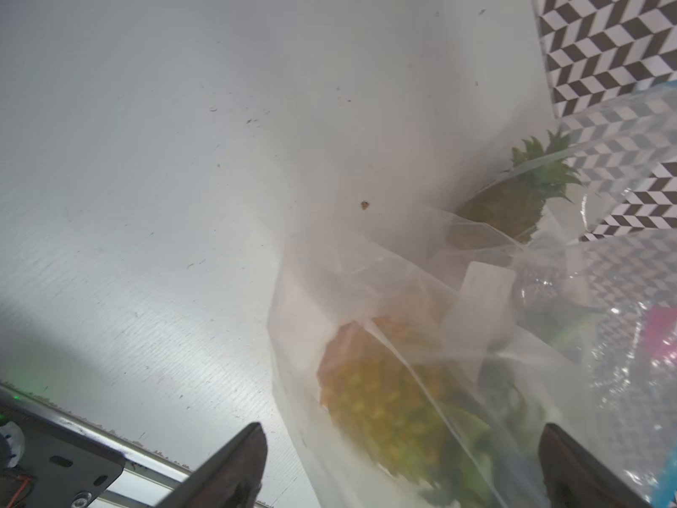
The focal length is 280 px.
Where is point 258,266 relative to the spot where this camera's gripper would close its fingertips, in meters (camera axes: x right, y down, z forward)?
(-0.098, -0.040, 0.232)

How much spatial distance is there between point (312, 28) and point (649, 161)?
1.621 feet

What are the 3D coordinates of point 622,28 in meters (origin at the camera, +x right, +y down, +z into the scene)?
(0.373, -0.279, 0.333)

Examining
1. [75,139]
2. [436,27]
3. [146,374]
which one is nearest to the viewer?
[75,139]

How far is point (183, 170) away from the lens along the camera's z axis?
284 millimetres

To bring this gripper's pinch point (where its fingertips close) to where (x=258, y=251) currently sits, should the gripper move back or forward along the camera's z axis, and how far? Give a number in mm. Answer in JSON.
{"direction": "forward", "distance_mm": 228}

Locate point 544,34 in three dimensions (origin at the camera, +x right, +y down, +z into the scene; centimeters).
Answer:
(31.4, -31.5, 40.4)

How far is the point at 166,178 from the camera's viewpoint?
281mm

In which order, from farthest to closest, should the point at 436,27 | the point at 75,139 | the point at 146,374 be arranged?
the point at 436,27 → the point at 146,374 → the point at 75,139

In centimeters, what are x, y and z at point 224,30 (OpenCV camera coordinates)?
(-9.8, -18.4, 27.9)

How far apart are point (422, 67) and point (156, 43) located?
10.95 inches

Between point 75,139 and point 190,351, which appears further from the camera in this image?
point 190,351

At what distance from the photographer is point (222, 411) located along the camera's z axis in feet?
1.09

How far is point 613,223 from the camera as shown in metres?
0.48

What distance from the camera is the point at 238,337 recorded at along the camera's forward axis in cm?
32.8

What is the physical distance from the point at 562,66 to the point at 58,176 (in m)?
0.62

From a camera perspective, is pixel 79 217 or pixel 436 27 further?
pixel 436 27

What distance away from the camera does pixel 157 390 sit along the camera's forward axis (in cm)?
30.6

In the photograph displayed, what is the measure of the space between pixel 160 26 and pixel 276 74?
0.296 feet

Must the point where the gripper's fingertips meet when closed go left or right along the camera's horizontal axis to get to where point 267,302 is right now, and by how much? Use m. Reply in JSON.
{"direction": "left", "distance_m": 0.091}

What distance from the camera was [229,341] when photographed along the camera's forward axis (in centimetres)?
32.5

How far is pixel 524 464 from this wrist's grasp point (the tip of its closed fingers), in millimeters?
134

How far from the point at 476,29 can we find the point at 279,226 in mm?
377

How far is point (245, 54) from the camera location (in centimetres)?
28.6

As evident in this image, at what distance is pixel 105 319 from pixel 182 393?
9.8cm

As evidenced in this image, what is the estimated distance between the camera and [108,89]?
259 mm

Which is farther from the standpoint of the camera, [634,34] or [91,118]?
[634,34]
